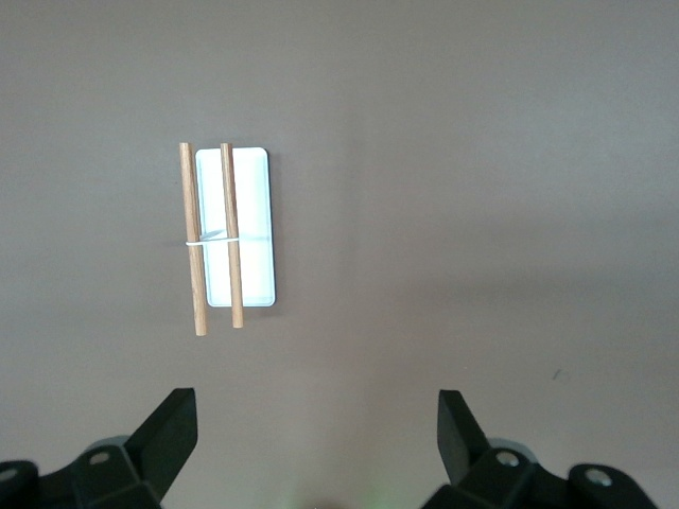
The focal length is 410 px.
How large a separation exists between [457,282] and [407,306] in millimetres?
85

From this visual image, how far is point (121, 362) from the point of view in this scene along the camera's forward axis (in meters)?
0.672

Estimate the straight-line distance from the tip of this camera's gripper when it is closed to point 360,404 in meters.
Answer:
0.539

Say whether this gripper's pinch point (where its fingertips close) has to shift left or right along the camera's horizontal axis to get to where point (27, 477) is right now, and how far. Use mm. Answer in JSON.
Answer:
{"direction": "left", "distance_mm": 65}

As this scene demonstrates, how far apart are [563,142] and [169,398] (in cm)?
63.3

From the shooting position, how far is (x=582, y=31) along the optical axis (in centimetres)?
57.2

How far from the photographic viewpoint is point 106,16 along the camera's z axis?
58.7 cm

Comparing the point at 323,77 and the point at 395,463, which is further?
the point at 395,463

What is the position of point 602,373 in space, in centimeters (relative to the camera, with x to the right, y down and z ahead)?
(41.5, 18.4, 65.2)

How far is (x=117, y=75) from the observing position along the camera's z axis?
599 mm

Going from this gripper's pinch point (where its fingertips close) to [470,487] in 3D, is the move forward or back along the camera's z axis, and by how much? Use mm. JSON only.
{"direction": "back", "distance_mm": 70}

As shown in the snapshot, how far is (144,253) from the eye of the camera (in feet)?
2.103

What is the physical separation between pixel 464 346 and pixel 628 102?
429 millimetres

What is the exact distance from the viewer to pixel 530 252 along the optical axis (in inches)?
24.57

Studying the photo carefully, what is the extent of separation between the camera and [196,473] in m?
0.701

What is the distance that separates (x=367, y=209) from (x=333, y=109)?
15.3 centimetres

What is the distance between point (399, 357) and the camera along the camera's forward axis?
0.657 metres

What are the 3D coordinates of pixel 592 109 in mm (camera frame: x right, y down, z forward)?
(361, -216, 588)

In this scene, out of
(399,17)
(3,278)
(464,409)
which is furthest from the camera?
(3,278)

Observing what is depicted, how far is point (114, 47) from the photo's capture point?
593 mm

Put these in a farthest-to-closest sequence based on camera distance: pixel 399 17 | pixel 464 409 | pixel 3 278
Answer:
1. pixel 3 278
2. pixel 399 17
3. pixel 464 409

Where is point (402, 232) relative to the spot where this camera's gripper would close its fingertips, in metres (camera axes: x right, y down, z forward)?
(0.101, -0.102, 0.460)

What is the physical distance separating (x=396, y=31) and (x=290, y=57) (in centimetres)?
15.5

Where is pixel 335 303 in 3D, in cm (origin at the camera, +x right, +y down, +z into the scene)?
(-1.1, 7.0, 64.5)

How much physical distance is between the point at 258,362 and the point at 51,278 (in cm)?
35.7

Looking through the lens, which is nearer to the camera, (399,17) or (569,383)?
(399,17)

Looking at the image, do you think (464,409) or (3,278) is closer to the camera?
(464,409)
